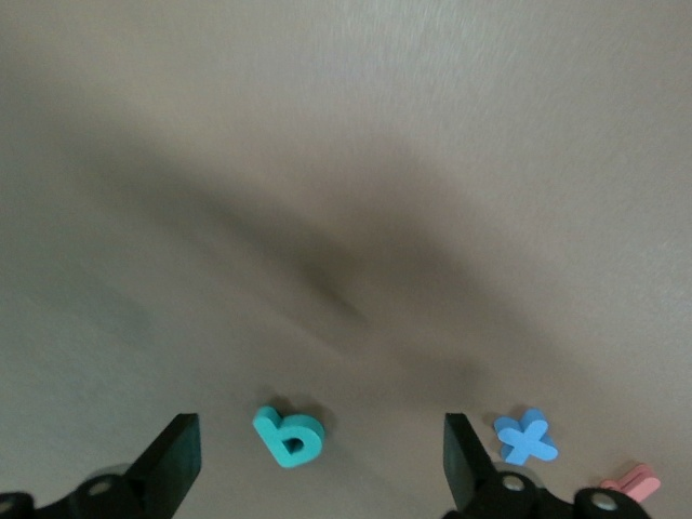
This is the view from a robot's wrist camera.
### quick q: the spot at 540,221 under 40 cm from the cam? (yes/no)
Yes.

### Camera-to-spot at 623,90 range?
14.3 cm.

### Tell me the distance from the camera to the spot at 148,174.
16.1 cm.

